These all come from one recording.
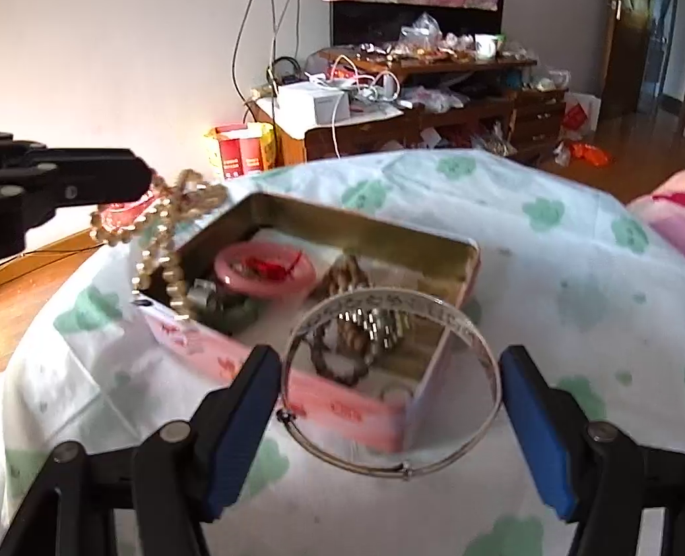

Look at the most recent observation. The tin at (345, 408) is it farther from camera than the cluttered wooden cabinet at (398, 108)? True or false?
False
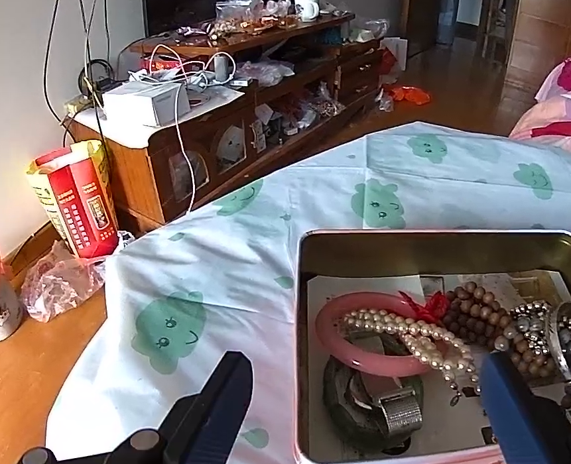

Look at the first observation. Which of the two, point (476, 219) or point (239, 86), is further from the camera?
Point (239, 86)
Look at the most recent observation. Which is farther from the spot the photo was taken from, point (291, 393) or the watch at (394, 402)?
Point (291, 393)
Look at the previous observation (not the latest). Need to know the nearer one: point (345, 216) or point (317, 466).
Point (317, 466)
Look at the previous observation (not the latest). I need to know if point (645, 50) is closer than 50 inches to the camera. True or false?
False
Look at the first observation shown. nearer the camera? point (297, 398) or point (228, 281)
Point (297, 398)
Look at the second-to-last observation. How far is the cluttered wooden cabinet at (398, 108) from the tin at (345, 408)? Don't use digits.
Forty-seven inches
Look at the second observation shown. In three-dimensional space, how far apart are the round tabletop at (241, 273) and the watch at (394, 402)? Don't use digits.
Six inches
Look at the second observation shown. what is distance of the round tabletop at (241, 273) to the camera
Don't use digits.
Eleven inches
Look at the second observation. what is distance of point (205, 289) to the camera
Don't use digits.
Eleven inches
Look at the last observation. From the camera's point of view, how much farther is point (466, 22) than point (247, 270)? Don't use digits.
One hundred fifty-four inches
